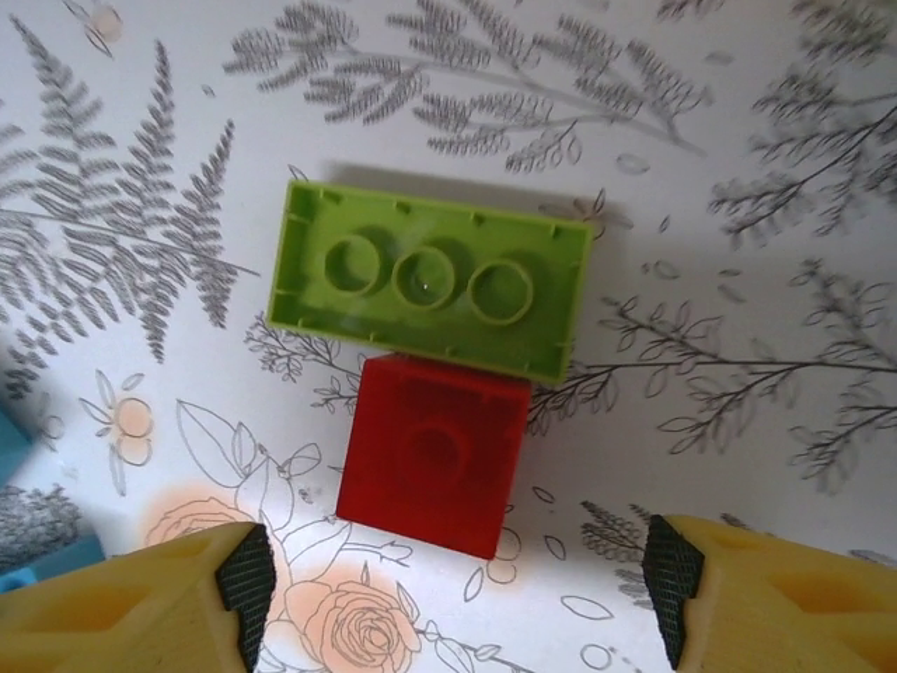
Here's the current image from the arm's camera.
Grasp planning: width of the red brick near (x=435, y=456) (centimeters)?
3.2 centimeters

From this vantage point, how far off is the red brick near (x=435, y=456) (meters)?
0.104 meters

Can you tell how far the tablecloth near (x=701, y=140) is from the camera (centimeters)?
11.3 centimeters

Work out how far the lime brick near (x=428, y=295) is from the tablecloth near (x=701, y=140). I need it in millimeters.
66 millimeters

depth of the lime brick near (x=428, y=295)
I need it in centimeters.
11.8 centimeters

